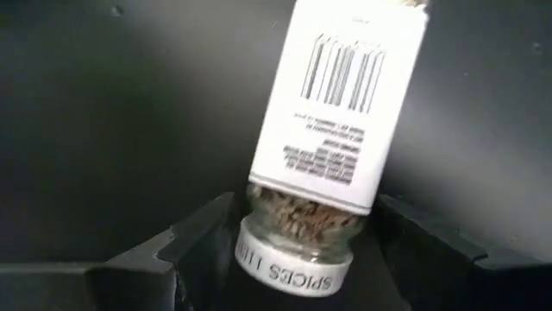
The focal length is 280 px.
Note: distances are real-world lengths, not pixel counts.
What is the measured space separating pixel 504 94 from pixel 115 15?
0.625 feet

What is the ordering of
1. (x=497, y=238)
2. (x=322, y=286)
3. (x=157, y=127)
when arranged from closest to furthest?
(x=322, y=286)
(x=497, y=238)
(x=157, y=127)

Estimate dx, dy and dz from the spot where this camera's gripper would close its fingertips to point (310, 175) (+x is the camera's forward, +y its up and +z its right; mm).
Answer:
(-19, 12, 0)

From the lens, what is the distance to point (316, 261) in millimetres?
90

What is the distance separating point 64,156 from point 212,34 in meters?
0.110

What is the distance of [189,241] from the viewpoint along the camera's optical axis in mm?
68

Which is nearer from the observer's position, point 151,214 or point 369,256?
point 369,256

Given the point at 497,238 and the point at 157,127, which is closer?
the point at 497,238

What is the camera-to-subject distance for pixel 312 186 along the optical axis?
0.090 metres

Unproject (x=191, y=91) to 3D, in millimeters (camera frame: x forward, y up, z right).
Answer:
(140, 33, -45)

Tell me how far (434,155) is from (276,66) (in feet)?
0.267

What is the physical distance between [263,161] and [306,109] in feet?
0.073

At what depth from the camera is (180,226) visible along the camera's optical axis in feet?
0.248

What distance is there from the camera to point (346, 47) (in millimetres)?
87

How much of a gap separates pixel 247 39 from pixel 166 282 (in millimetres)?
113

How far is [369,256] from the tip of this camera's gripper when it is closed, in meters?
0.043

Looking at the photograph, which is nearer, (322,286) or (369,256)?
(322,286)

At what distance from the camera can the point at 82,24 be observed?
0.494 feet

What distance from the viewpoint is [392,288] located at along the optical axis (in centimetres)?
12.5

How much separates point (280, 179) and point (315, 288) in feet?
0.122

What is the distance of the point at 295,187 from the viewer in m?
0.090

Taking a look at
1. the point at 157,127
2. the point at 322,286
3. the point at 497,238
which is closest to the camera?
the point at 322,286

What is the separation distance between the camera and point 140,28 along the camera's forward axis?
5.67 inches

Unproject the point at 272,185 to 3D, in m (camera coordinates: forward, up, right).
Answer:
(0.092, -0.010, -0.002)

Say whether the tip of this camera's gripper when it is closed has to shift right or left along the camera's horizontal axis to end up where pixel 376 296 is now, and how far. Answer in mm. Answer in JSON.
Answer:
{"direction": "right", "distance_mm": 34}

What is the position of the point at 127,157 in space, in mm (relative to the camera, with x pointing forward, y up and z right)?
(149, -1, -82)

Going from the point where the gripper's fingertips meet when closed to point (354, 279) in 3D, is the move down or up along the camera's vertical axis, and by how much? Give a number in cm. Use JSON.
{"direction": "down", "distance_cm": 3.8}
